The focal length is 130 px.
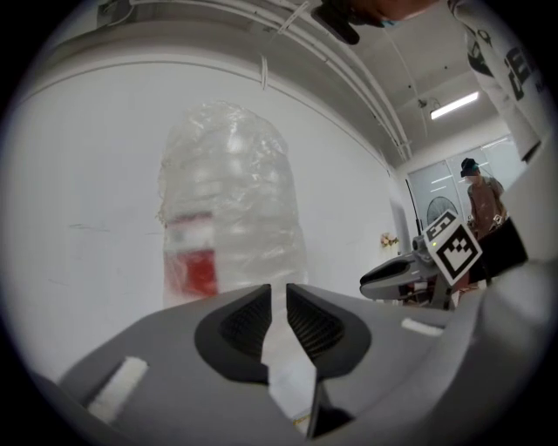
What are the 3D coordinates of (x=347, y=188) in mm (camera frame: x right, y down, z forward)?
(440, -217, 801)

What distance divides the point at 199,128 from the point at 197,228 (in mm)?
135

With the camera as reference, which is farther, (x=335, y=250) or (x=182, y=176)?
(x=335, y=250)

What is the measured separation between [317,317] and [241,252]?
98 mm

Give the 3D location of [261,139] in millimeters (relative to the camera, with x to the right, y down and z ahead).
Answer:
(-29, -122, 177)

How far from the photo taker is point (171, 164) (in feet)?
0.472

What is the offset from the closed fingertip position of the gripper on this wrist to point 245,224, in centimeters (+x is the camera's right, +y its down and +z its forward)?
(-4.9, -5.0, 3.6)

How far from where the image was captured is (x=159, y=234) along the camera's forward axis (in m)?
0.261

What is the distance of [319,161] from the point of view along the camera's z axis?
0.695m

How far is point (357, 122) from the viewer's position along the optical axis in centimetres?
167.6

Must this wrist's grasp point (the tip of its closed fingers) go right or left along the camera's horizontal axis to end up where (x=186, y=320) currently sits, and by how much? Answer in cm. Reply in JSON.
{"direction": "left", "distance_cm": 5.7}

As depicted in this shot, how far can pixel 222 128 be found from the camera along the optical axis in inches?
5.70

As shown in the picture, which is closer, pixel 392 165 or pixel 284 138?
pixel 284 138

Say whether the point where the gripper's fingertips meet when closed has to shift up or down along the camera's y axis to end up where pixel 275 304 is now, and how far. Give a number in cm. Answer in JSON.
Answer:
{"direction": "down", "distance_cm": 5.0}

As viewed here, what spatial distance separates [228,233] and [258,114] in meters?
0.671

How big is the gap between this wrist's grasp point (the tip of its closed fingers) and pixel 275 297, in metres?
0.058

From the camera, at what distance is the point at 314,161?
0.665m

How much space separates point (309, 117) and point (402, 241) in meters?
2.070

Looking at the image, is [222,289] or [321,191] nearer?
[222,289]

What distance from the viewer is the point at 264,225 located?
159mm

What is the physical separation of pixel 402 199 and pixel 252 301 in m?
3.603

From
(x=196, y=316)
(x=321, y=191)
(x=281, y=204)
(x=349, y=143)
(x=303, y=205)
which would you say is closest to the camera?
(x=196, y=316)

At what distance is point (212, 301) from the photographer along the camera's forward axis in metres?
0.072

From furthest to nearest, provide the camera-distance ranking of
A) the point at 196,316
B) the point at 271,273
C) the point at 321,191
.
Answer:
the point at 321,191
the point at 271,273
the point at 196,316

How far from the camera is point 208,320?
5.2cm

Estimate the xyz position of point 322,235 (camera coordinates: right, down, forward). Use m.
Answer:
(0.183, 0.065, 0.568)

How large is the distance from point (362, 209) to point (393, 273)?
80.1 cm
